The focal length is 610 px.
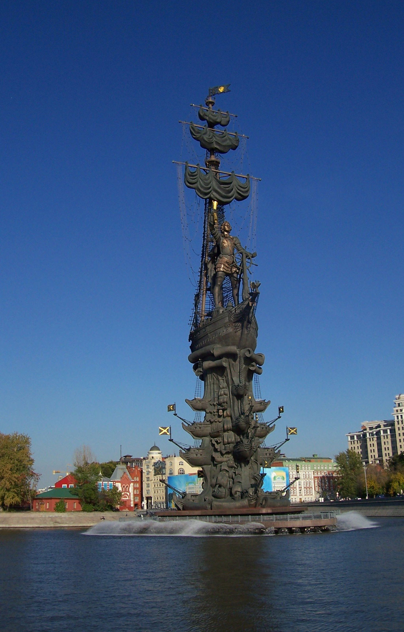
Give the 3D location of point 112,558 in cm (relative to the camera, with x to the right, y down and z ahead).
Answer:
(-565, 1535, 3881)

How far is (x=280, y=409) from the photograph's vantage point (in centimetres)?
6756

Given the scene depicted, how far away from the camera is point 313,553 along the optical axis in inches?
1422

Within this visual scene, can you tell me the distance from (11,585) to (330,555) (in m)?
17.4

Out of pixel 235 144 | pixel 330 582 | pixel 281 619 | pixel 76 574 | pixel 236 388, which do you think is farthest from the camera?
pixel 235 144

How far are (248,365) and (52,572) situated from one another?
34.1 meters

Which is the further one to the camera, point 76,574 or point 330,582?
point 76,574

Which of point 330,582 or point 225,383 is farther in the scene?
point 225,383

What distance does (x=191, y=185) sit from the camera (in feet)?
236

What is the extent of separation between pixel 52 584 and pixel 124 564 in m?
6.89

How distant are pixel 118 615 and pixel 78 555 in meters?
21.5

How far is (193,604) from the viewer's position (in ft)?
73.0

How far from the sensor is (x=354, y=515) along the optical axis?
226 feet

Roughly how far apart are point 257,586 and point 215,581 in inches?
97.6

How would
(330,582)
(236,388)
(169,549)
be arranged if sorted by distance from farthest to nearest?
(236,388)
(169,549)
(330,582)

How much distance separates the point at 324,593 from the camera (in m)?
23.8

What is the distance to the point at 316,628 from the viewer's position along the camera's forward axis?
60.4ft

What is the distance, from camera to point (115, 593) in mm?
25797

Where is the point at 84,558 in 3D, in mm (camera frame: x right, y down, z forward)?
(-7544, 15553, 39250)

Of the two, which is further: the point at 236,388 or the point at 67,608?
the point at 236,388

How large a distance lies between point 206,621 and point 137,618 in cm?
266

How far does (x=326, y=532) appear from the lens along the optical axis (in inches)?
2032

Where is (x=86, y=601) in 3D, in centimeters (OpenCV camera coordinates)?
(-458, 1130, 2422)
